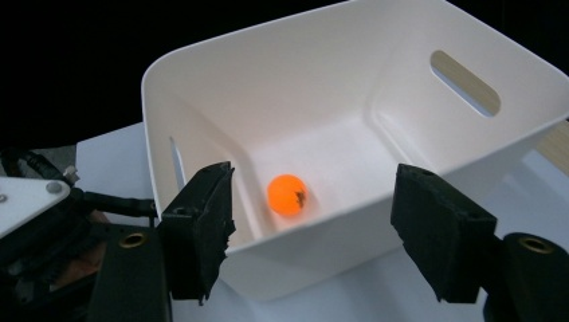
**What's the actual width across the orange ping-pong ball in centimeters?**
About 4 centimeters

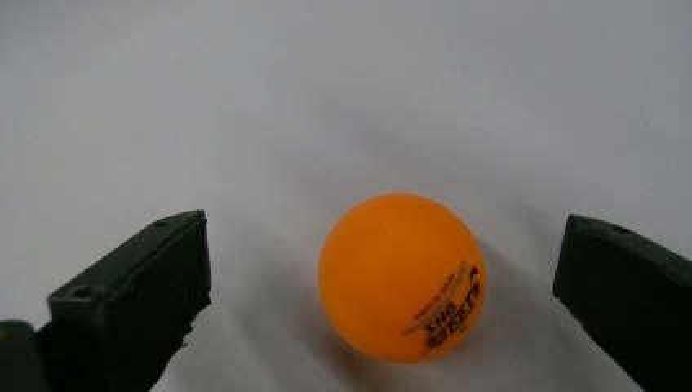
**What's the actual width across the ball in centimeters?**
About 4 centimeters

